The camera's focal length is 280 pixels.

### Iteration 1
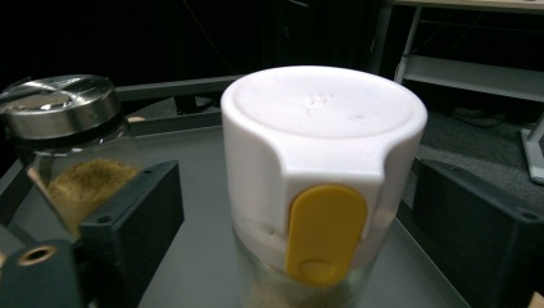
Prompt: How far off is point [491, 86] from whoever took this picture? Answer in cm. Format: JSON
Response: {"result_cm": 184.4}

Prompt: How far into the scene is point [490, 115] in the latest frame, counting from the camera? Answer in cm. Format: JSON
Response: {"result_cm": 214.9}


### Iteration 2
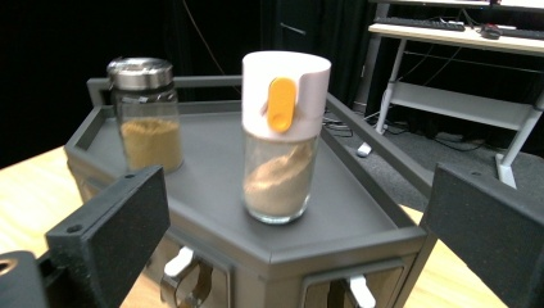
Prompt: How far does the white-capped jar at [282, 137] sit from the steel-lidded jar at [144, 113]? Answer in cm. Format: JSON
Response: {"result_cm": 14.0}

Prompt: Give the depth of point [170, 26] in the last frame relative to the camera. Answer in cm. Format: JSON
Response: {"result_cm": 126.4}

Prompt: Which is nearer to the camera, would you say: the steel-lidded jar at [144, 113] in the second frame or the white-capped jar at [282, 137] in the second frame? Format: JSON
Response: {"result": "white-capped jar"}

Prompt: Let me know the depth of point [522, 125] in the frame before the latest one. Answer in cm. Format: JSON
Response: {"result_cm": 207.0}

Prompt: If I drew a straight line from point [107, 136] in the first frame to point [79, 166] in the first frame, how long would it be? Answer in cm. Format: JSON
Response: {"result_cm": 2.1}

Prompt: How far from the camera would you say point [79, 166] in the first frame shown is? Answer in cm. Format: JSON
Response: {"result_cm": 15.0}

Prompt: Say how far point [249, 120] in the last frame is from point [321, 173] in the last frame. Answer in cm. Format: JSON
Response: {"result_cm": 13.6}

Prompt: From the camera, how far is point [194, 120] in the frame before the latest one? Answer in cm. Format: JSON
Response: {"result_cm": 35.3}

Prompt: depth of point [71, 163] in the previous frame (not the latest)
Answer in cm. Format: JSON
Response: {"result_cm": 14.8}

